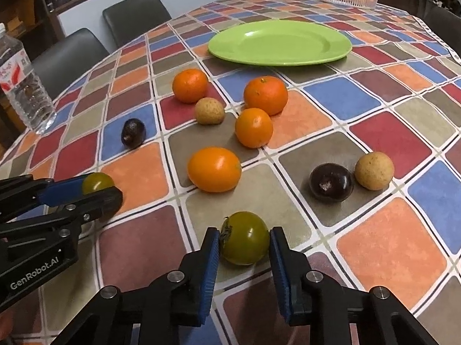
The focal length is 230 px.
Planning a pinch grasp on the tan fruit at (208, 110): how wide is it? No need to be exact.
0.03 m
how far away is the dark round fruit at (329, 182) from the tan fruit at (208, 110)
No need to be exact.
0.12 m
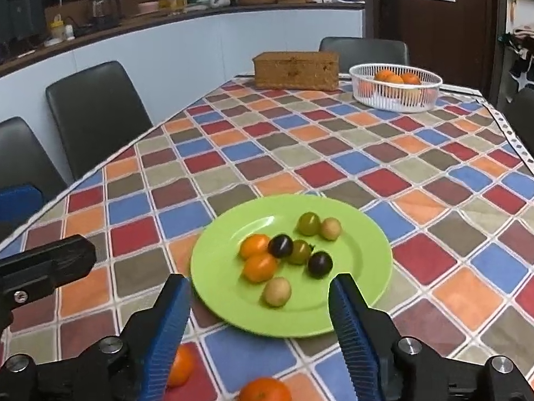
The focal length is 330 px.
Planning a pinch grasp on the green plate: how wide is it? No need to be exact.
0.21 m
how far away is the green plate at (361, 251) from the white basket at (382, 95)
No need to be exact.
0.57 m
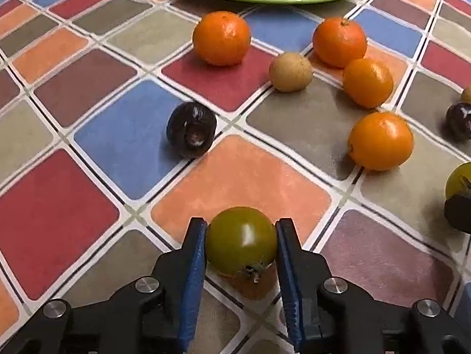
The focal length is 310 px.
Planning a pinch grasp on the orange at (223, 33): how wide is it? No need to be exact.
0.04 m
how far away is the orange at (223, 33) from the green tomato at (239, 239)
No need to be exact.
0.14 m
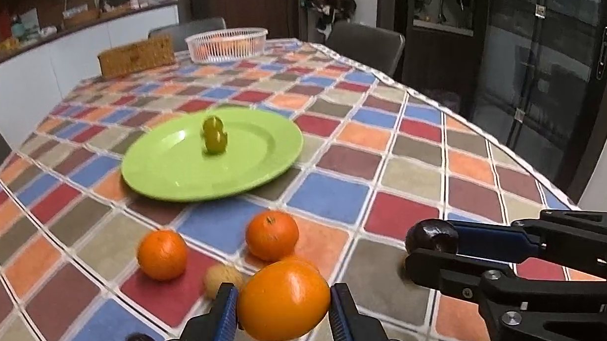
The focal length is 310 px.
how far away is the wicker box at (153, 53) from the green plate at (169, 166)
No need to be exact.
0.70 m
